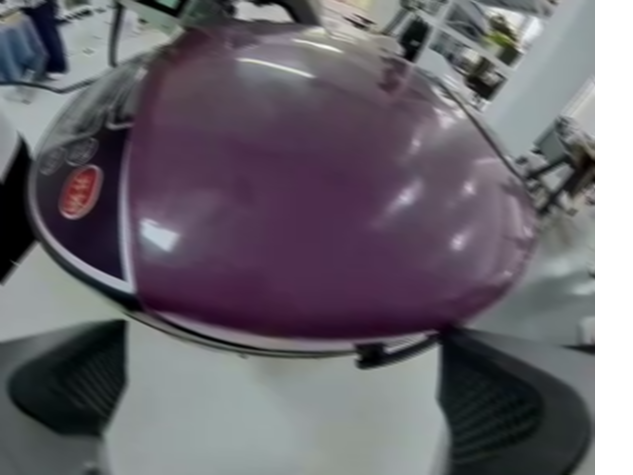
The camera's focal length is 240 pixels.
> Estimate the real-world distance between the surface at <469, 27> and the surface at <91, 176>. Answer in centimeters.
about 204.9 centimeters
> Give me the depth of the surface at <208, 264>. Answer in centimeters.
about 6.9 centimeters
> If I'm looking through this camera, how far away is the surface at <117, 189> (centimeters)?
about 7.3 centimeters
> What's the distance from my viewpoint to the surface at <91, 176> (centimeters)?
about 7.5 centimeters
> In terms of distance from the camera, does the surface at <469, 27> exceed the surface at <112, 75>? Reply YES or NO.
YES
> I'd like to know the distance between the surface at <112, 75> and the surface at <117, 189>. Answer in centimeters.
about 12.0 centimeters
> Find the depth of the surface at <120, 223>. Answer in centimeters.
about 7.0 centimeters
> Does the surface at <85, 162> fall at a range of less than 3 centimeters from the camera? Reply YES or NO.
NO
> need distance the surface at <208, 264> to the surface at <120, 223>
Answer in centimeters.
about 3.6 centimeters
